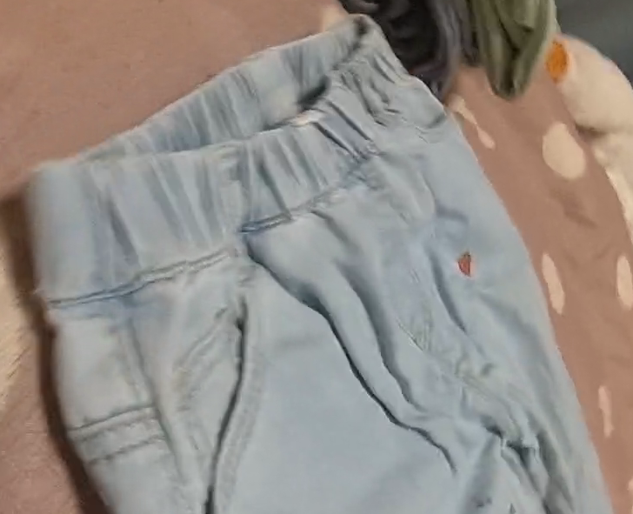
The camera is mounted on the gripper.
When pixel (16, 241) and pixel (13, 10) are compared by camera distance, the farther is pixel (13, 10).
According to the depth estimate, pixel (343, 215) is 20.1 cm from the camera.
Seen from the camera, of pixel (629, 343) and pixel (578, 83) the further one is pixel (578, 83).
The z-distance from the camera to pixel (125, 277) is 10.8 cm.
